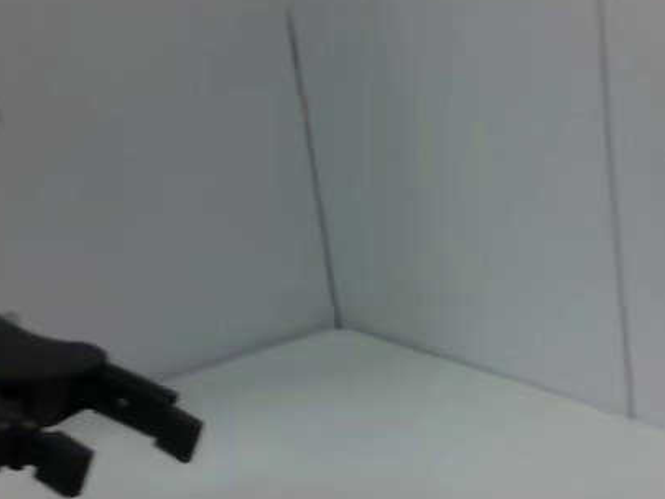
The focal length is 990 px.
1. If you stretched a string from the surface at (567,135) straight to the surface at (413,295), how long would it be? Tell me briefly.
Close to 9.6 inches.
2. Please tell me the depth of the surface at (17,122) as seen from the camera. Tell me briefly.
Close to 31.6 inches.
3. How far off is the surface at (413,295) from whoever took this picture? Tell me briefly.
Close to 32.6 inches.
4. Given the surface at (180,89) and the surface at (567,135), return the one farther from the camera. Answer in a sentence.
The surface at (180,89) is deeper.
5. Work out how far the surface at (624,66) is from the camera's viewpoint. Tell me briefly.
About 22.5 inches.
